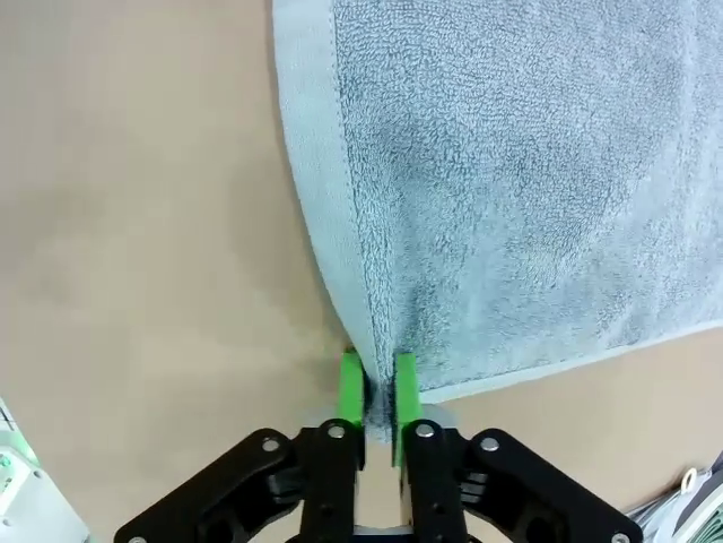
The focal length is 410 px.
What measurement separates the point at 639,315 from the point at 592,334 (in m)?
0.03

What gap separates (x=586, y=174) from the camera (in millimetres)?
135

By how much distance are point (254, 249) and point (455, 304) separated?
73mm

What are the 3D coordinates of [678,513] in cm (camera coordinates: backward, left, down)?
(-29.8, -34.9, 25.7)

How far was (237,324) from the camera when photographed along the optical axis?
0.14m

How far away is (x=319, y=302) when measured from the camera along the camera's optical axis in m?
0.14

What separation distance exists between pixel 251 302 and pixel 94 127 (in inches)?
3.26

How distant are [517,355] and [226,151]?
13.6 centimetres

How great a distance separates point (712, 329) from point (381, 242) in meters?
0.23

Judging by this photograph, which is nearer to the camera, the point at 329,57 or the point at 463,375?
the point at 329,57

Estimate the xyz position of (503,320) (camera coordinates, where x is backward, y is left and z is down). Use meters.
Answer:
(-0.151, -0.054, 0.015)

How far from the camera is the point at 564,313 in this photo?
15.9 cm

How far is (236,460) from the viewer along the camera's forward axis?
0.299 feet

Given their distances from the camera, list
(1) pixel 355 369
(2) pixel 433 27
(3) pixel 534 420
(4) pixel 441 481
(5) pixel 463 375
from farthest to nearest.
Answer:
(3) pixel 534 420 → (5) pixel 463 375 → (1) pixel 355 369 → (2) pixel 433 27 → (4) pixel 441 481

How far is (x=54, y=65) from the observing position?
3.70 inches

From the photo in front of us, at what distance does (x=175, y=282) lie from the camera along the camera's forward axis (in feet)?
0.44

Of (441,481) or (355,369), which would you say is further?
(355,369)

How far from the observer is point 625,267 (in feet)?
0.51

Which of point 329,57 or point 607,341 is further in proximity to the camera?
point 607,341

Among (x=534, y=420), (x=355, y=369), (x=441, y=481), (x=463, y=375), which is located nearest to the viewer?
(x=441, y=481)

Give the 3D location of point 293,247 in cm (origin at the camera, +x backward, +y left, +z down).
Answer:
(-13.4, 2.3, -1.1)

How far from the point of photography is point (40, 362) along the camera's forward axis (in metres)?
0.14

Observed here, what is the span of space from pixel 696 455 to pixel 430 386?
1.127 feet
